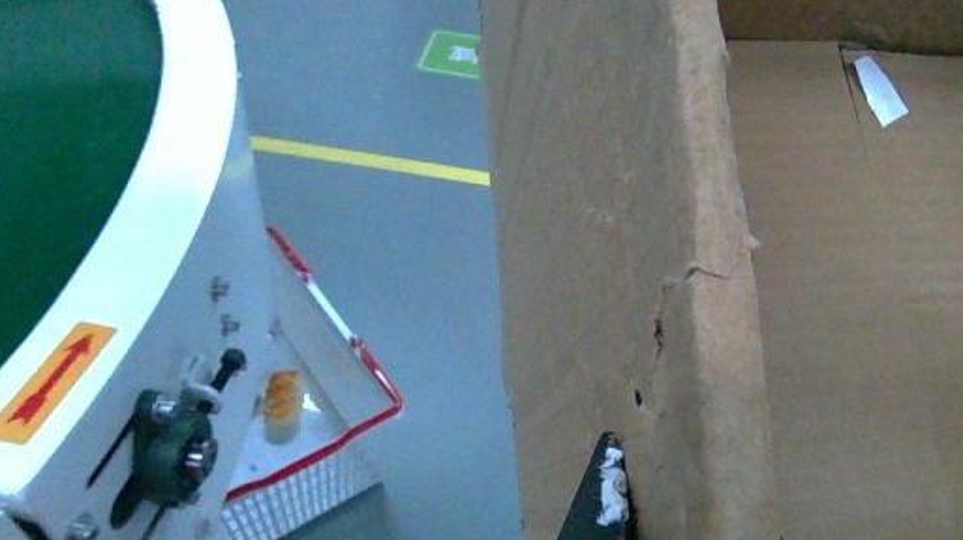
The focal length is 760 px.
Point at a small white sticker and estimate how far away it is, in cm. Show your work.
Location: (883, 96)
Endpoints: (858, 58), (896, 119)
Apparent size = sqrt((896 - 858)^2 + (119 - 58)^2) = 72 px
True size ≈ 3.0 cm
Distance = focal length * true size / apparent size = 760 * 3.0 / 72 = 31.7 cm
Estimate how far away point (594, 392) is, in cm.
10.8
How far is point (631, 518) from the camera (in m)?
0.09
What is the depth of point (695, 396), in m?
0.07
